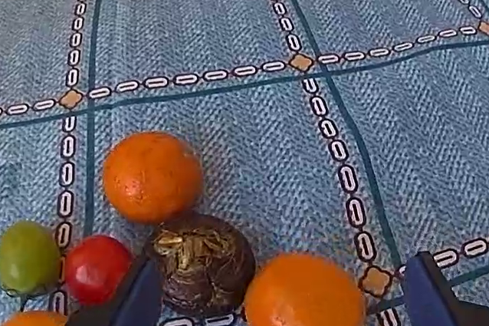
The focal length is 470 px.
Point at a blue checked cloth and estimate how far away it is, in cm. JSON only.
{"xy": [210, 34], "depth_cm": 26.8}
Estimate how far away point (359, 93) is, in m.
0.247
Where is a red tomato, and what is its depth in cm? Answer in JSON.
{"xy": [96, 268], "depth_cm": 15.3}
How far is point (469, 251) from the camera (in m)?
0.188
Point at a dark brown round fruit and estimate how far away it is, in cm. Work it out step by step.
Pixel: (205, 263)
Edge pixels: (178, 313), (219, 218)
Apparent span = sqrt((219 - 178)^2 + (313 - 218)^2) = 103 px
True span: about 3.8 cm
Distance = focal length * true span / apparent span = 470 * 3.8 / 103 = 17.3 cm
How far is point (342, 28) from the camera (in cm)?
28.1
